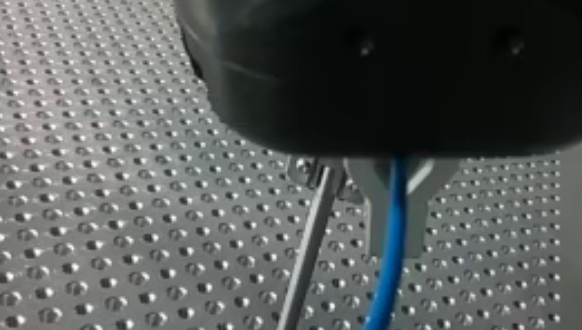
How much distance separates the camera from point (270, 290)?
About 346mm.
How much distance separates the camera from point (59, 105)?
About 454mm.
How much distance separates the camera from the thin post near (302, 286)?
About 273mm.
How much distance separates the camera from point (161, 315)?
About 319mm.
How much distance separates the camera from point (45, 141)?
About 416mm.
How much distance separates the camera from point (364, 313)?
About 345mm.
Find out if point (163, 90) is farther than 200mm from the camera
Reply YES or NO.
YES.
